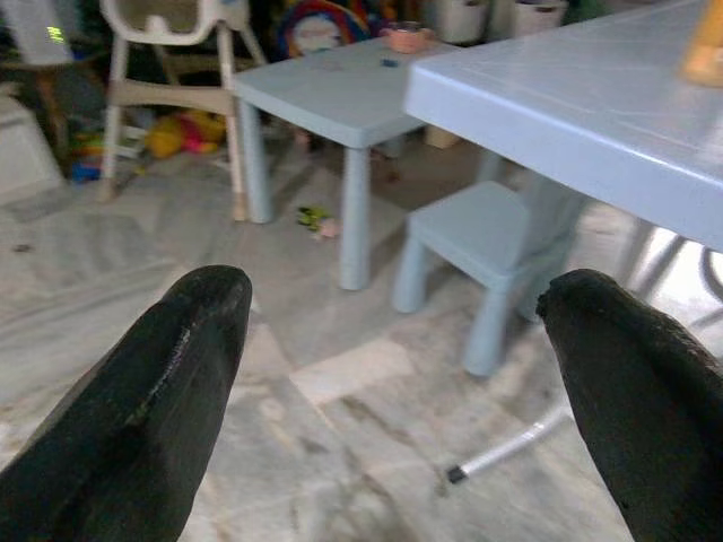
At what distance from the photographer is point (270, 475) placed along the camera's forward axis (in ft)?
2.850

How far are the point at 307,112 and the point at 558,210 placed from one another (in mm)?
582

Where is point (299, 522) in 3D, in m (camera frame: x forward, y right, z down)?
(0.813, -0.106, 0.450)

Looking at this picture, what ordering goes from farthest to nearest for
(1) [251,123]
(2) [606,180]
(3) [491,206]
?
(1) [251,123] > (3) [491,206] > (2) [606,180]

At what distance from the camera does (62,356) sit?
3.510 feet

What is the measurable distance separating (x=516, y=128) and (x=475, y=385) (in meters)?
0.748

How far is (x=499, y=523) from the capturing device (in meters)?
0.815

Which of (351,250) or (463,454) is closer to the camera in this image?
(463,454)

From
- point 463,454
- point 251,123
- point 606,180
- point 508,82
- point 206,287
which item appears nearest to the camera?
point 206,287

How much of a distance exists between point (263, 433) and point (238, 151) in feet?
2.968

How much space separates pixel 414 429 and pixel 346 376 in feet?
0.623

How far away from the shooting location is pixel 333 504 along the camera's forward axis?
836 millimetres

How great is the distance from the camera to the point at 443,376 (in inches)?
40.93

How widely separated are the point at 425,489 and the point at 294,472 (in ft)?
0.810

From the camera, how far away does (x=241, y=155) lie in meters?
1.477

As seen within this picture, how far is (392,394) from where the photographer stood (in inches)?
39.42

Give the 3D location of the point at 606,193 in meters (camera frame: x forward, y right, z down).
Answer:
(0.355, 0.189, -0.056)

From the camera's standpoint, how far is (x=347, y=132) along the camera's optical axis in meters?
0.995

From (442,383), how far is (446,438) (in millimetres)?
130

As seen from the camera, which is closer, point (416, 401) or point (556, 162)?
point (556, 162)

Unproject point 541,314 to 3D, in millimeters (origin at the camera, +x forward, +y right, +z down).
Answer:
(110, 43, 11)

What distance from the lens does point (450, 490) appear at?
854 mm

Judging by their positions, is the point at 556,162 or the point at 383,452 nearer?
the point at 556,162
